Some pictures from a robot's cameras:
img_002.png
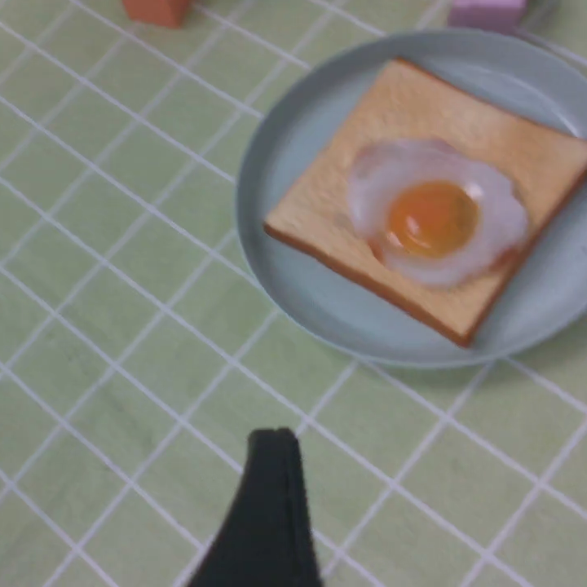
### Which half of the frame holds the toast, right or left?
Right

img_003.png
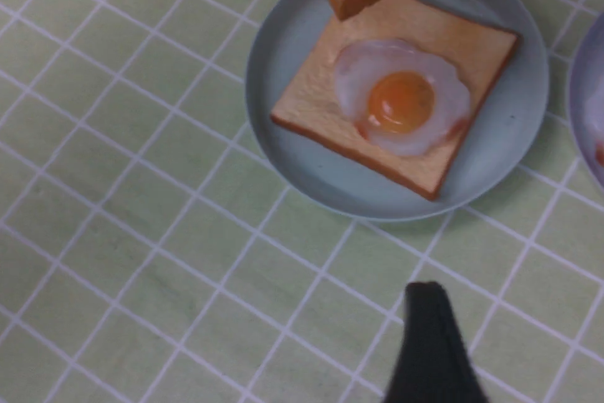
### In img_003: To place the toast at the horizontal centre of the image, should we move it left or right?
Left

